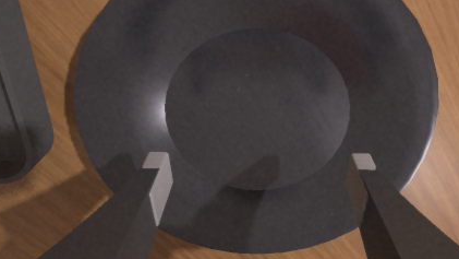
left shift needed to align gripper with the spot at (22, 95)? yes
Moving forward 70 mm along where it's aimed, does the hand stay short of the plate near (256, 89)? no
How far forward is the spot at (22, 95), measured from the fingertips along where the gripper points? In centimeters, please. 3.1
